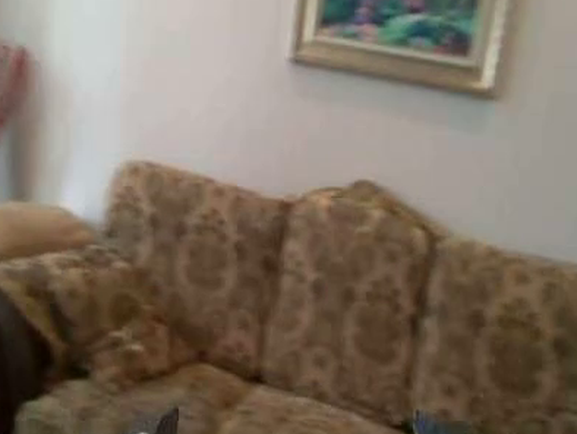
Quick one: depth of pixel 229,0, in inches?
That's 83.0 in.
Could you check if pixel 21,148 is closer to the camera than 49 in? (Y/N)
N
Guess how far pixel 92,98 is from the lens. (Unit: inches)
Depth: 89.4 in.
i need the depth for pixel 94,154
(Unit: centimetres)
Close to 227.7 cm.
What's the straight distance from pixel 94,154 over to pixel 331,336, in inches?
Somewhere around 53.3 in.
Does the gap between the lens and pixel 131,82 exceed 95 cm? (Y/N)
Y
